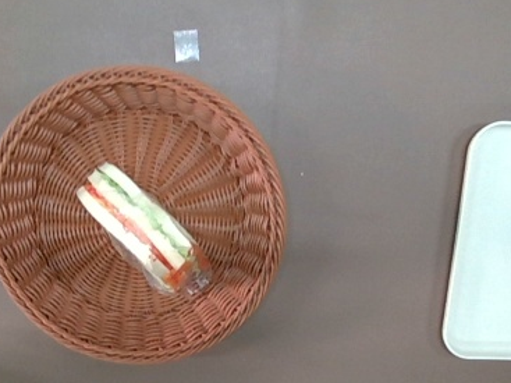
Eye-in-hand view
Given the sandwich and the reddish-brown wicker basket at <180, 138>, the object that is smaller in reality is the sandwich.
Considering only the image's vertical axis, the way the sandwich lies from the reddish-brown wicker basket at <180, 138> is down.
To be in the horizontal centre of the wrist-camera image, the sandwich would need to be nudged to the right.
